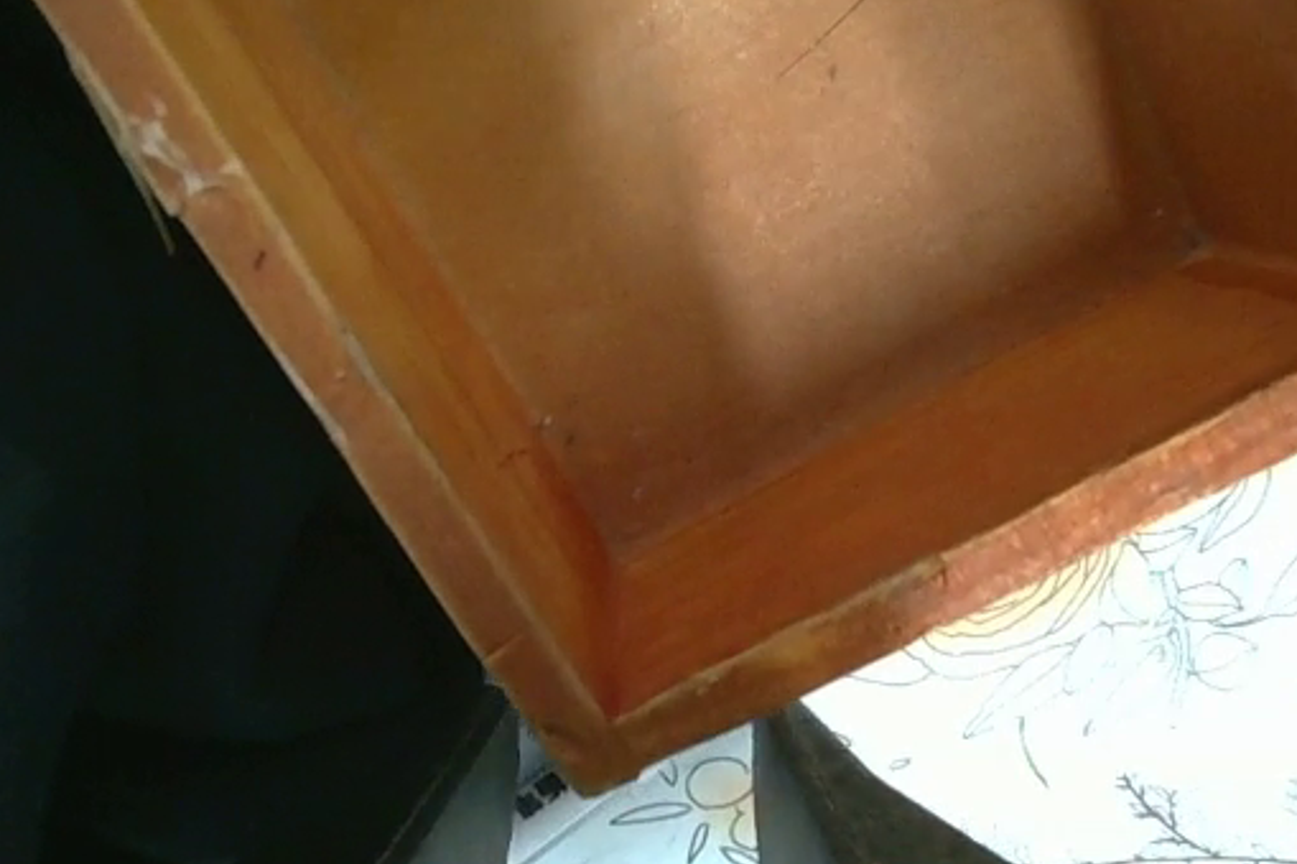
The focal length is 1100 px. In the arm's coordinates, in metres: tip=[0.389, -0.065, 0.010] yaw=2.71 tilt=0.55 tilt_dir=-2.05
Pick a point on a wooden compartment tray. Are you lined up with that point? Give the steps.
Wooden compartment tray: at (801, 268)
Going straight down, the gripper lands at: (632, 698)
Gap right in the image ≈ 0.021 m
Gap up in the image ≈ 0.058 m
Image right, in the arm's axes = (cos(yaw), sin(yaw)) = (cos(2.71), sin(2.71)) = (-0.908, 0.418)
Image up, in the arm's axes = (-sin(yaw), cos(yaw)) = (-0.418, -0.908)
Move = gap right * image right + gap up * image up = 0.021 * (-0.908, 0.418) + 0.058 * (-0.418, -0.908) = (-0.043, -0.044) m
New position = tip + move = (0.389, -0.065) + (-0.043, -0.044) = (0.346, -0.109) m
Length of the move = sqrt((-0.043)^2 + (-0.044)^2) = 0.062 m
Lined up (within 0.02 m)? 0.062 >= 0.02, so no
